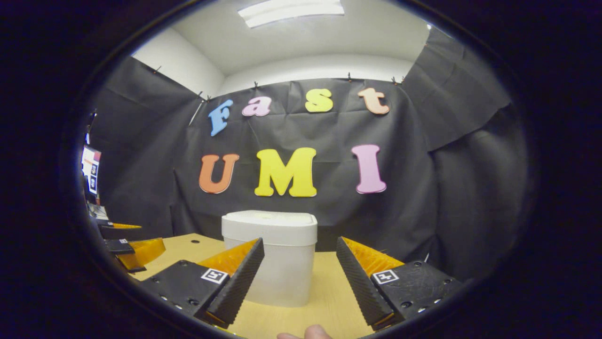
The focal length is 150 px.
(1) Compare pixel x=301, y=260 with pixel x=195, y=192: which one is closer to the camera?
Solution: pixel x=301, y=260
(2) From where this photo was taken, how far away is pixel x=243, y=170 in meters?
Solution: ~0.880 meters
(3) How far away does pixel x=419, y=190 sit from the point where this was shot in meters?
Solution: ~0.662 meters
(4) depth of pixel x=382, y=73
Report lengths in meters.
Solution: ~0.995 meters
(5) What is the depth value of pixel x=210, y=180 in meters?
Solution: ~0.888 meters
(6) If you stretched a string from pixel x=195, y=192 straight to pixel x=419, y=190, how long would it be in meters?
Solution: ~1.452 meters
